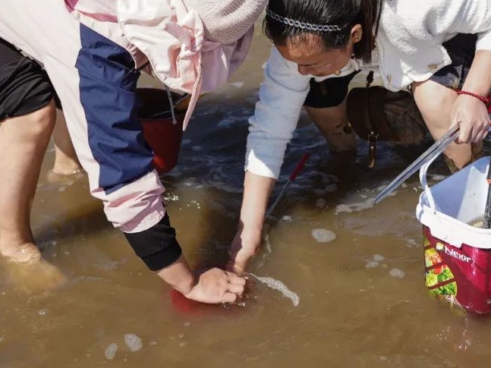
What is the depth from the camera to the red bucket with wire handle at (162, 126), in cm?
295.9
